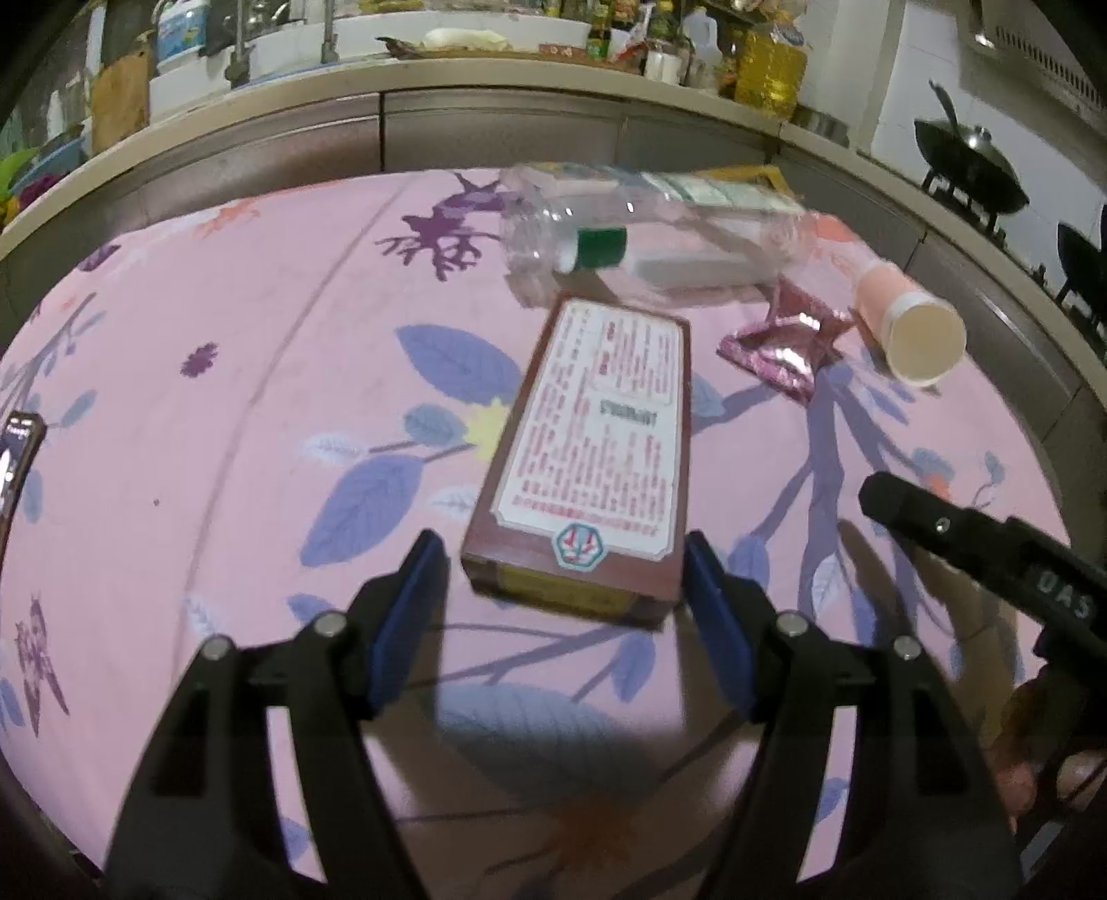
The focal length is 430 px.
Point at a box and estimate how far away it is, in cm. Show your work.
Position in the image: (596, 451)
Endpoints: (501, 436), (688, 482)
Size in pixels = sqrt((688 - 501)^2 + (482 - 436)^2) = 193 px
Physical size ≈ 5.7 cm
Depth = focal length * physical size / size in pixels = 430 * 5.7 / 193 = 12.7 cm
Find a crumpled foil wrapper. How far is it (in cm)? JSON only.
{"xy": [786, 340], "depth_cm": 19.2}
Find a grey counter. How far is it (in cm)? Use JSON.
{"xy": [381, 111], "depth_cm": 40.7}
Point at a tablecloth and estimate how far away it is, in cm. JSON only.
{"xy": [243, 416], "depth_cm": 14.3}
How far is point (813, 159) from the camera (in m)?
0.588
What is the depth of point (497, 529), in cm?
10.9
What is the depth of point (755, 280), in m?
0.247
